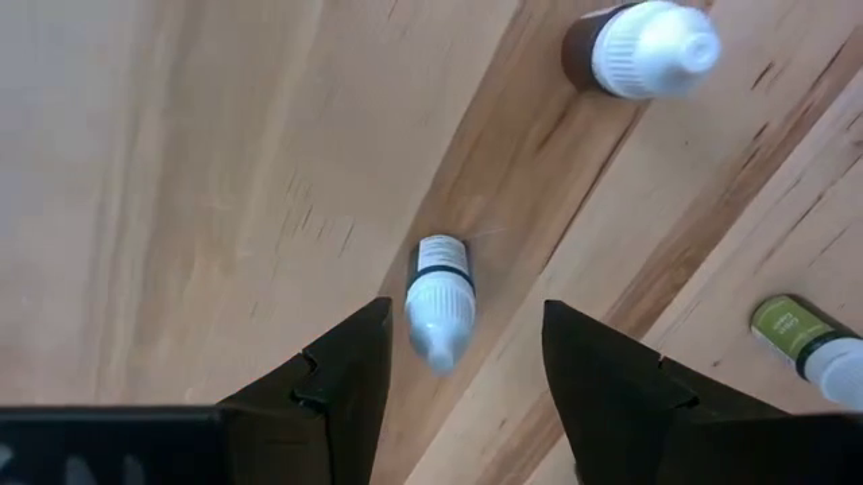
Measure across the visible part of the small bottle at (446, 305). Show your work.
Real size ≈ 1.7 cm
Opposite edges: (406, 305), (475, 305)
Size in the image = 475 - 406 = 69 px
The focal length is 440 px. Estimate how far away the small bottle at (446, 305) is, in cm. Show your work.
Depth = focal length * real size / size in the image = 440 * 1.7 / 69 = 10.8 cm
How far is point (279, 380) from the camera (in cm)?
6.5
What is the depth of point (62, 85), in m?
0.12
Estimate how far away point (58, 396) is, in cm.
16.2
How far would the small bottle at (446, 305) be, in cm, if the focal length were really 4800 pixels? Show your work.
Depth = focal length * real size / size in the image = 4800 * 1.7 / 69 = 118.3 cm
